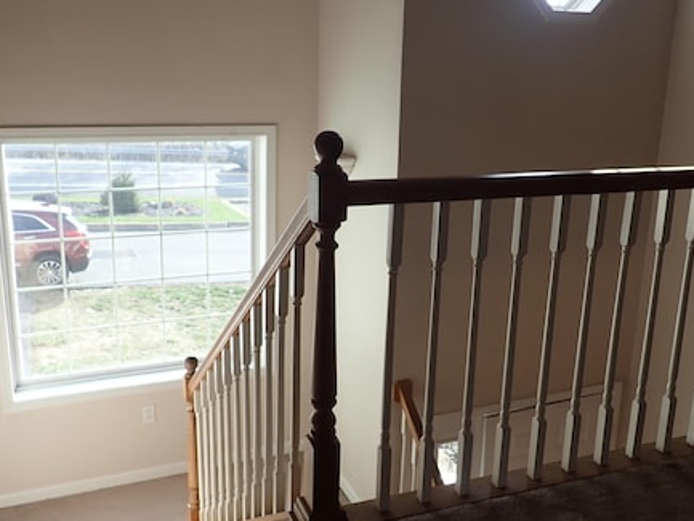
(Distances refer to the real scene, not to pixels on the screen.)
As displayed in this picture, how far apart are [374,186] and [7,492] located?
13.2ft

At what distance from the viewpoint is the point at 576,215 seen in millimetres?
4153

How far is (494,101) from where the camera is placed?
3.83 m

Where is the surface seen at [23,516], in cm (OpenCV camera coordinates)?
(-196, 155, 449)

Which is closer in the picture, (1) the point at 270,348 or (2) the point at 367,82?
(1) the point at 270,348

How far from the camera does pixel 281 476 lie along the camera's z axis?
2.37m

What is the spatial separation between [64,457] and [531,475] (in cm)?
359

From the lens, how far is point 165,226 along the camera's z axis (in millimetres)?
4667

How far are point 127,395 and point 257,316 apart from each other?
2.71 m

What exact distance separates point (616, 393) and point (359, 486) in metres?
1.72

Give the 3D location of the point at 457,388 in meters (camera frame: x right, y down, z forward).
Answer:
(0.63, 0.73, 4.15)

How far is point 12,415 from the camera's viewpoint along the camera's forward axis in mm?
4465

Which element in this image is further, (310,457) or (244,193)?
(244,193)

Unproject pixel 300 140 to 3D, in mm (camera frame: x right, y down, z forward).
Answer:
(-292, -759, 4638)

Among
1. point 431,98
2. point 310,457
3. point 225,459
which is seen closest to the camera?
point 310,457

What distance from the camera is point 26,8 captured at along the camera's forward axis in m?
3.88

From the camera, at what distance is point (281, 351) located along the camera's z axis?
6.85 feet

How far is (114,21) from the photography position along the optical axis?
406 cm

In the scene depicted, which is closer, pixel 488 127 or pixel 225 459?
pixel 225 459

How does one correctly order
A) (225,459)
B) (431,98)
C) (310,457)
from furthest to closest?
(431,98) > (225,459) > (310,457)

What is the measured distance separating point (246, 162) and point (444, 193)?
10.7 ft

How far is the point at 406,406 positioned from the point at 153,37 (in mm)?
2482

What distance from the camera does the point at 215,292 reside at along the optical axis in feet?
16.0
